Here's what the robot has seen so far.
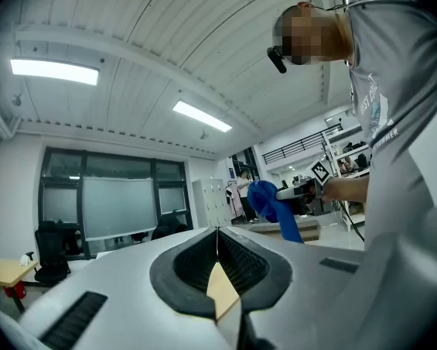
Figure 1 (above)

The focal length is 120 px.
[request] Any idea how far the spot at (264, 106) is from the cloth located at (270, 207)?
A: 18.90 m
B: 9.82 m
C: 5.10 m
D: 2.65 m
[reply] D: 2.65 m
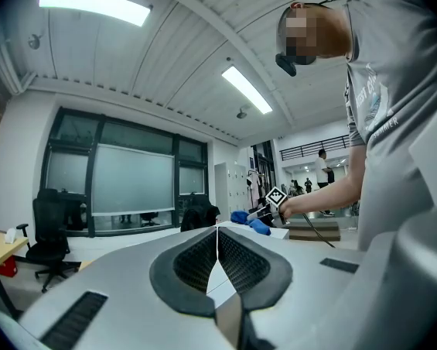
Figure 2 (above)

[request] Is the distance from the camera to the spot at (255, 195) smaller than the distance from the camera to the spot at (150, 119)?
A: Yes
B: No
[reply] B: No
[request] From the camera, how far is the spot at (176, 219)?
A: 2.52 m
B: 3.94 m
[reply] A: 2.52 m
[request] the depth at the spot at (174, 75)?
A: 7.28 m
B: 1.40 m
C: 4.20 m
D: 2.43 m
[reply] B: 1.40 m
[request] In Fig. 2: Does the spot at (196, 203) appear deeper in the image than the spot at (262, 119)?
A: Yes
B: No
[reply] B: No
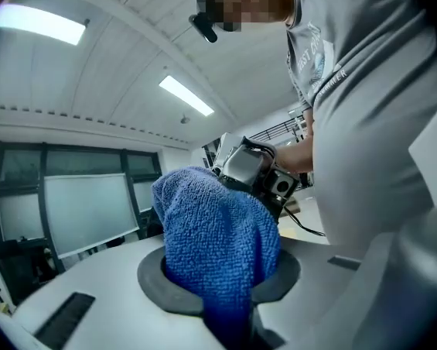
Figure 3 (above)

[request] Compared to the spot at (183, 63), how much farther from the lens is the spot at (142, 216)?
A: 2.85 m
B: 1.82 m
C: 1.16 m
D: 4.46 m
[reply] C: 1.16 m
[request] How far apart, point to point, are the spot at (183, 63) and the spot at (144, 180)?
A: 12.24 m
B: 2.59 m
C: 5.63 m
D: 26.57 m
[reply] B: 2.59 m
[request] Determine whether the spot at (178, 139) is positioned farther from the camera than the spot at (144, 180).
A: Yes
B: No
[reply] A: Yes
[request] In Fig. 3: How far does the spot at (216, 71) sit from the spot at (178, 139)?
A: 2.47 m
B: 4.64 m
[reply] A: 2.47 m
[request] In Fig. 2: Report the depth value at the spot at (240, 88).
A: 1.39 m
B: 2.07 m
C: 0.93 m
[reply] A: 1.39 m
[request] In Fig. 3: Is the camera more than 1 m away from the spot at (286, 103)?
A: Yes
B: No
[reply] A: Yes
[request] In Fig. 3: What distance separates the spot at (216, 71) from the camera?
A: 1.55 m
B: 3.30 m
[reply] A: 1.55 m
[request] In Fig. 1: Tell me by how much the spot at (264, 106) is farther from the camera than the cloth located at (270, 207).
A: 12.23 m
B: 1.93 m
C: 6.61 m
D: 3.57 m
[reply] B: 1.93 m
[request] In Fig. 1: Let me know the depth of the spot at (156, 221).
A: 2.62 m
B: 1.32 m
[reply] A: 2.62 m
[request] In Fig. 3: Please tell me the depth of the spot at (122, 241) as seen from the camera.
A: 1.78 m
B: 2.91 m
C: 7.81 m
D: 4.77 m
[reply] A: 1.78 m
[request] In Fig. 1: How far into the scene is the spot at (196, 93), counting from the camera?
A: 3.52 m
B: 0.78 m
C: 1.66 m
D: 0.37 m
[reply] C: 1.66 m
